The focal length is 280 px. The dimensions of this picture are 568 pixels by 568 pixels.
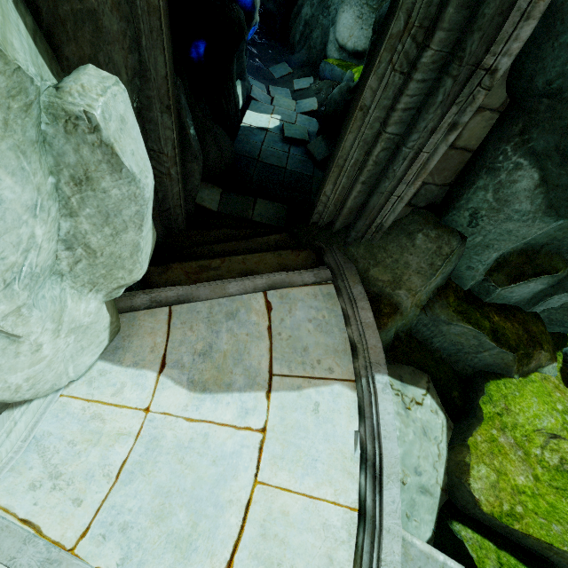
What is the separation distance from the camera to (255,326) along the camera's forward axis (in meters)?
4.26

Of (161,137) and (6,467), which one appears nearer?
(6,467)

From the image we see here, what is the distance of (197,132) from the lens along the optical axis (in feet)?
19.5

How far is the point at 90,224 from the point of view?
2104mm

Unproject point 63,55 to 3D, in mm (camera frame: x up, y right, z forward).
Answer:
(1690, -1630, 2100)

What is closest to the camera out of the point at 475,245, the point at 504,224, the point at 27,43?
the point at 27,43

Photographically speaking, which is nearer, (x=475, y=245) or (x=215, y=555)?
(x=215, y=555)

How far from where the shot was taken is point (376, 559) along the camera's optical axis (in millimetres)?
3010

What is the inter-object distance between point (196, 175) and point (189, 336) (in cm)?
279

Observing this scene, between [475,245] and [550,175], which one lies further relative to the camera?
[475,245]

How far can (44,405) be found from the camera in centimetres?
316

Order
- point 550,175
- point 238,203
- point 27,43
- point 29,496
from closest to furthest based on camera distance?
1. point 27,43
2. point 29,496
3. point 550,175
4. point 238,203

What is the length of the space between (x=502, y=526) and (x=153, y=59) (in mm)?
7652

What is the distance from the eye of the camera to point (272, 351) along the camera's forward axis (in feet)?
13.5

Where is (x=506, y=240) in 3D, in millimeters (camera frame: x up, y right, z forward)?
(600, 3101, 3961)

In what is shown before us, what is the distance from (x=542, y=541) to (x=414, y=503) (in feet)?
5.73

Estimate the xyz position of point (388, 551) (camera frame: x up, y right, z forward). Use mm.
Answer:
(-2852, 1112, 3027)

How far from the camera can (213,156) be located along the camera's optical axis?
654 centimetres

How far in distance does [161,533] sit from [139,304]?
2626 millimetres

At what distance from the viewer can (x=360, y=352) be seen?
4320mm

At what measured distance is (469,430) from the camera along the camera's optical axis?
4.64 meters

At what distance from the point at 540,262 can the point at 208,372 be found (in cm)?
547

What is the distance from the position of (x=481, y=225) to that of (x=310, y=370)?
311cm
